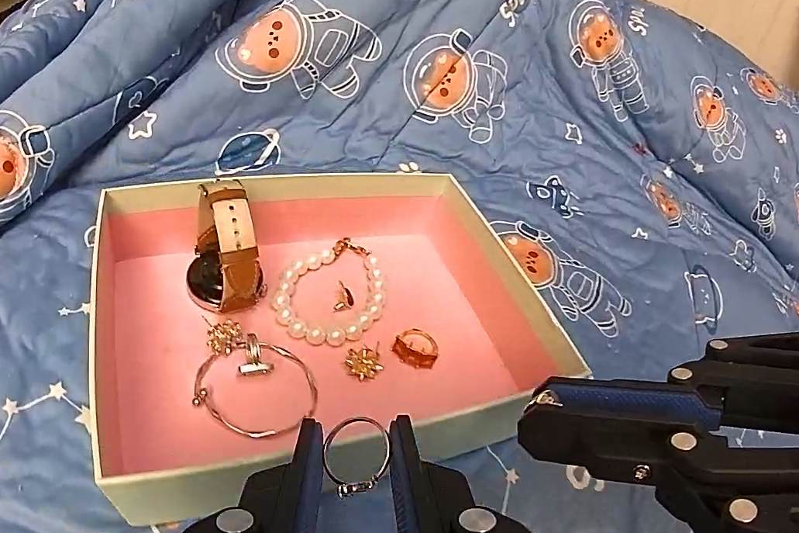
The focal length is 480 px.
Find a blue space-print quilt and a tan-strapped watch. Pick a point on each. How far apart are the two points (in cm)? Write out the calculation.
Blue space-print quilt: pixel (284, 12), depth ≈ 27.8 cm
Tan-strapped watch: pixel (232, 239), depth ≈ 20.0 cm
Difference across the image ≈ 17.3 cm
Depth difference = 27.8 - 20.0 = 7.8 cm
Straight-line distance = √(difference across the image² + depth difference²) = √(17.3² + 7.8²) = 19.0 cm
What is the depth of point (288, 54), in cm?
28.5
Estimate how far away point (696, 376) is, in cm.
11.9
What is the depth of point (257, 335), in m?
0.228
